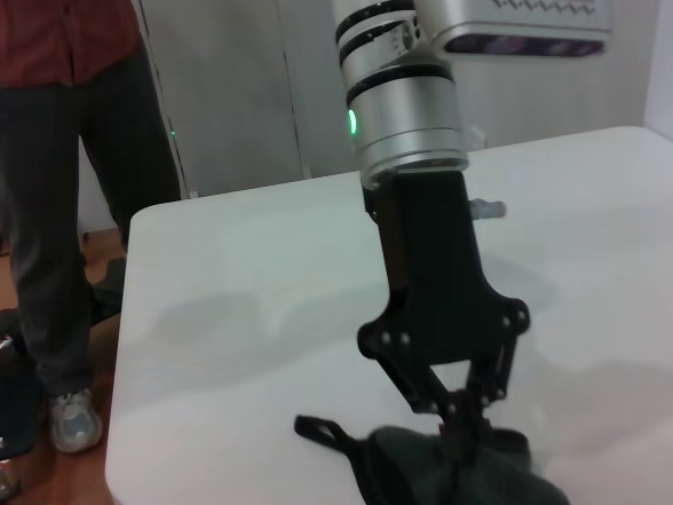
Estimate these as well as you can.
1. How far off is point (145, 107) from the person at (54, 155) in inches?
Approximately 9.1 inches.
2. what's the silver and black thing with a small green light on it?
it's a robot arm with a black gripper on the end.
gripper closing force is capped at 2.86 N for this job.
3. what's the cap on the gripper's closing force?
2.86 N
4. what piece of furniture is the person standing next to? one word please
table
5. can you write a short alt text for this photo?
a robot gripper holds a dark, soft item with a loop over a white surface while someone stands nearby.
